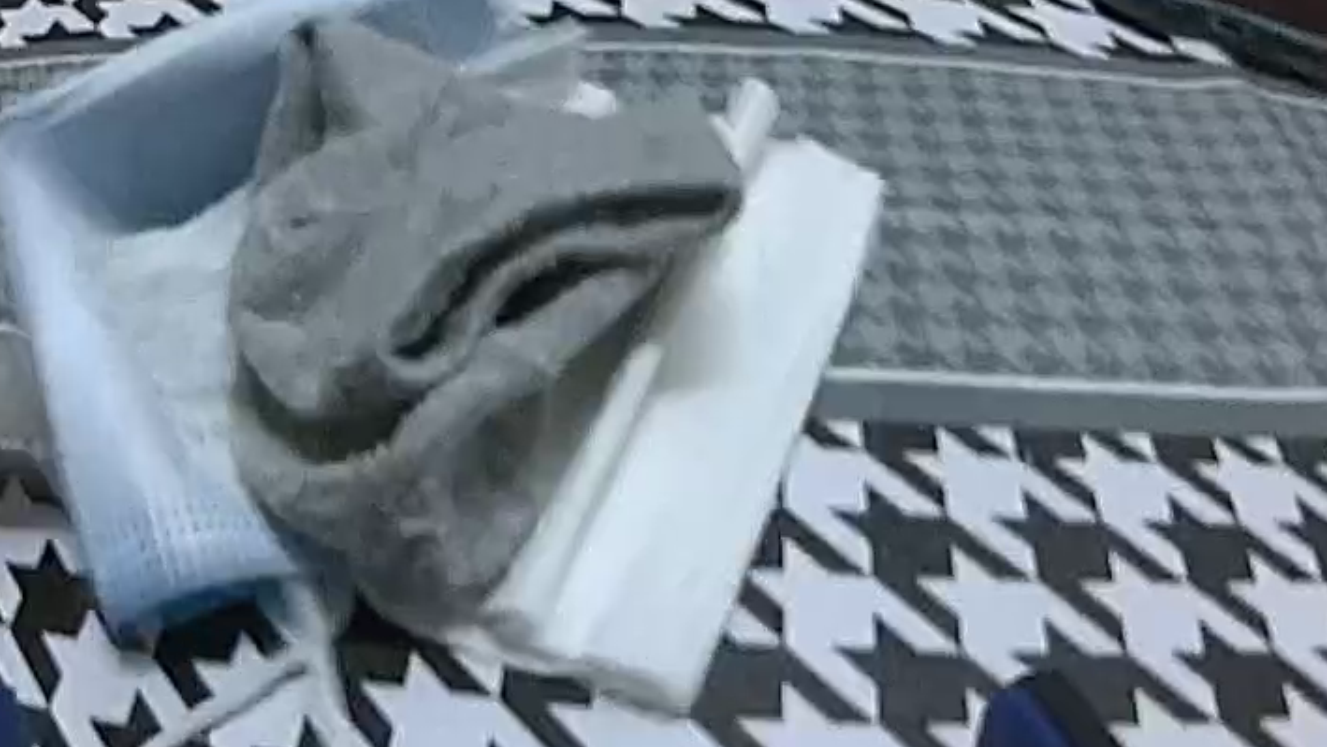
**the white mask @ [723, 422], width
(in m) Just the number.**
0.029

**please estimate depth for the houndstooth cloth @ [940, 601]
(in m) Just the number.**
0.146

